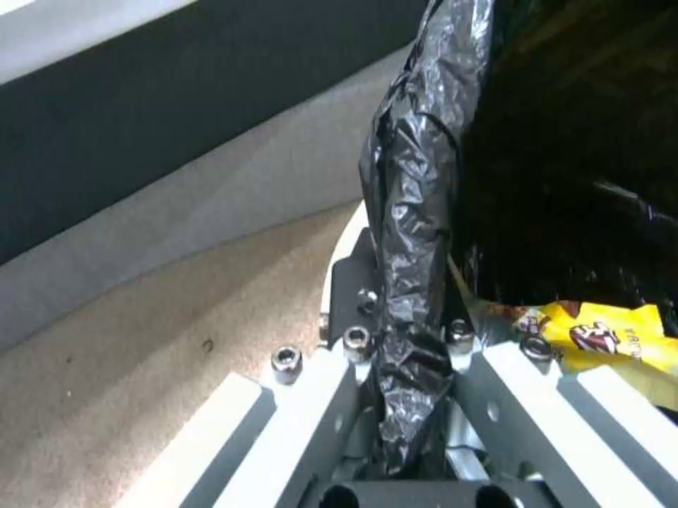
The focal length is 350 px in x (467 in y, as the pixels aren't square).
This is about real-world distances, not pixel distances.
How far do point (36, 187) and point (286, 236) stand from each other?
1.048ft

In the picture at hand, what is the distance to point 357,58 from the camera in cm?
44.5

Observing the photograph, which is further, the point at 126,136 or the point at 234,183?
the point at 234,183

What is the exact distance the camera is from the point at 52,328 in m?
0.51

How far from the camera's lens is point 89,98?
303 millimetres

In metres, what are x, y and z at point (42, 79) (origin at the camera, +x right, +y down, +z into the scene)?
(-0.241, -0.110, 0.277)

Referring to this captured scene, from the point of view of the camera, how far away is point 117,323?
506mm

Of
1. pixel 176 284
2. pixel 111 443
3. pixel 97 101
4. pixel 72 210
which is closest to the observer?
pixel 97 101

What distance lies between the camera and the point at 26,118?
0.28 m

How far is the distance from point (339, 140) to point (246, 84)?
0.486ft

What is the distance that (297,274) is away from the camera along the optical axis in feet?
1.71

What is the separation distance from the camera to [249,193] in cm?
48.0

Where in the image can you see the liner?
(413, 212)

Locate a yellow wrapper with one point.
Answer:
(614, 339)

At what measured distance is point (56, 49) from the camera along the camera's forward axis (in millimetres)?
262

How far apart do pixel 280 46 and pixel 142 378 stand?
36.8cm

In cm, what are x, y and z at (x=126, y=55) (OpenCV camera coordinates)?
(-18.7, -13.5, 30.0)

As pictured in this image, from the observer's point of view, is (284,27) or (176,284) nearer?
(284,27)

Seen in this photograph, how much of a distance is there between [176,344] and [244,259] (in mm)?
137
